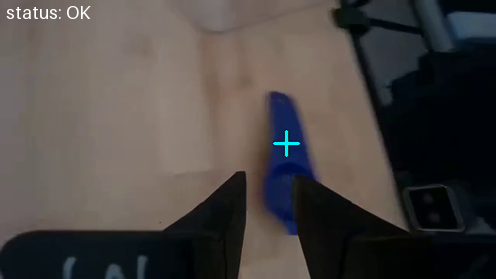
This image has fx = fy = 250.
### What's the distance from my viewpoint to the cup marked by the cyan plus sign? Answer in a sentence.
The cup marked by the cyan plus sign is at a depth of 221 mm.

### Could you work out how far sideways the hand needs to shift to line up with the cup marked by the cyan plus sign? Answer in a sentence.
The lateral move that lines the hand up with the cup marked by the cyan plus sign is 22 mm right.

